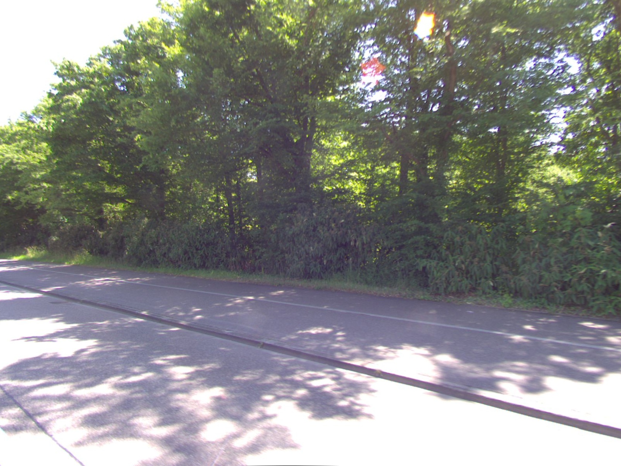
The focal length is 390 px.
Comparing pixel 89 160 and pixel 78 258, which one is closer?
pixel 89 160

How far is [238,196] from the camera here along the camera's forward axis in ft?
58.3

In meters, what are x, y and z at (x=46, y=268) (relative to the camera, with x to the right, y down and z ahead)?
(-13.81, 1.80, 19.60)

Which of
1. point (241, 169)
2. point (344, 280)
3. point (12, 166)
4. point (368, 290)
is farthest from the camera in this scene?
point (12, 166)

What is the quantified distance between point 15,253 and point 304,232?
3066 centimetres

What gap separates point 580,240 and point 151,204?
19376 millimetres

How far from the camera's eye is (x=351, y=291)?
975cm

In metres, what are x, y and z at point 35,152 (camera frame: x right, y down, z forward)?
(-22.83, -6.52, 30.99)

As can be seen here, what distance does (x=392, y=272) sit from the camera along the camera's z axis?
432 inches

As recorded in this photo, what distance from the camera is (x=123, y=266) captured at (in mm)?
18292

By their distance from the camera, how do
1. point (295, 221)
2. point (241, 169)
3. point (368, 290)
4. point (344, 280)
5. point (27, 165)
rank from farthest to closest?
point (27, 165) → point (241, 169) → point (295, 221) → point (344, 280) → point (368, 290)

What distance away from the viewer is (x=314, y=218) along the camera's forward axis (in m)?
11.8

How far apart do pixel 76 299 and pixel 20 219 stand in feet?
115

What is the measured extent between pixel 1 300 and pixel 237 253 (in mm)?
8129

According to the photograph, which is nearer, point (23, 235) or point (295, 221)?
point (295, 221)

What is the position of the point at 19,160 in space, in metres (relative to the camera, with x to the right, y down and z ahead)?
(-22.23, -5.35, 28.53)

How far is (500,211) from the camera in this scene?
10617 millimetres

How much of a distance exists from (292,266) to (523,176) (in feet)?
22.3

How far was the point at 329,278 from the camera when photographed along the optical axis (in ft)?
37.3

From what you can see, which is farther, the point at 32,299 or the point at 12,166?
the point at 12,166

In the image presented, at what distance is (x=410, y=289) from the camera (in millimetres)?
9534

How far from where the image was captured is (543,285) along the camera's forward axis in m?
7.98

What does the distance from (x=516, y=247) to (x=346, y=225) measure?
4.40 metres
